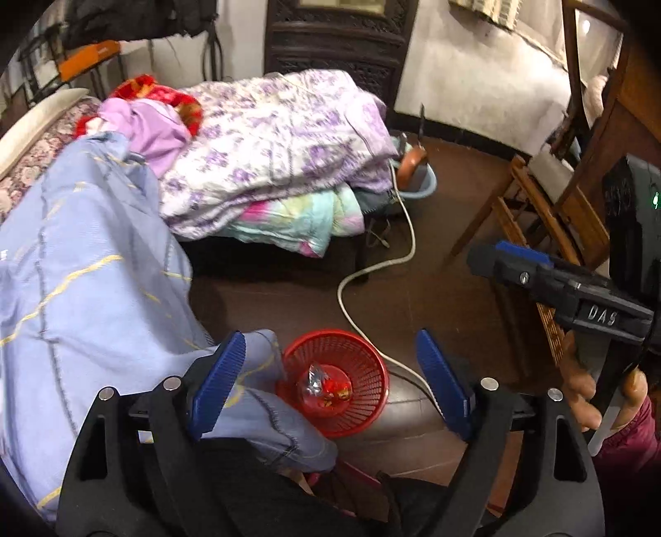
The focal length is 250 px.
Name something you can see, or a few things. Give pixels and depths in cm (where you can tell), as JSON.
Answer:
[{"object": "white cable", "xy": [341, 288]}, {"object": "red mesh basket", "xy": [374, 396]}, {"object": "wooden chair", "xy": [549, 206]}, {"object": "red snack bag", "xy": [330, 386], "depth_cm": 53.0}, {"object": "blue sheet", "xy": [83, 268]}]

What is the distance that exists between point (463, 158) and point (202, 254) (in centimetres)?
146.4

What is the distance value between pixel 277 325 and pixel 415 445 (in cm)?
49.5

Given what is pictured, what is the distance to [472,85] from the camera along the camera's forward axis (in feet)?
3.40

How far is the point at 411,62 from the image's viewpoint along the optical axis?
0.98 m

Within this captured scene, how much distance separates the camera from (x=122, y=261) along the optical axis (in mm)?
159

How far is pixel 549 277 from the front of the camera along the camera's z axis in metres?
0.09

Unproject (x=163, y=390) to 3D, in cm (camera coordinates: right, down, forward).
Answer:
(-5.7, 4.3, 6.5)

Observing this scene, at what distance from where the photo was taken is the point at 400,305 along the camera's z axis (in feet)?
2.38

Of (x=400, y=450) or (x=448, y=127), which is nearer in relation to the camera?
(x=400, y=450)

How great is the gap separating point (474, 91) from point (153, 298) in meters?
1.69

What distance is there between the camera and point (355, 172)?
17.78 inches

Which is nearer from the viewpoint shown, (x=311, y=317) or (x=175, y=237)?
(x=175, y=237)

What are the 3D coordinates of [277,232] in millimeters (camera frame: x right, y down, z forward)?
(-107, -61, 493)

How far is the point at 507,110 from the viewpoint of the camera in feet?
3.66

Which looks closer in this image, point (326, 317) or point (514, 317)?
point (326, 317)

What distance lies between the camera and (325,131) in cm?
40.5

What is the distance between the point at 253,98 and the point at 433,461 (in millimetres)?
1216
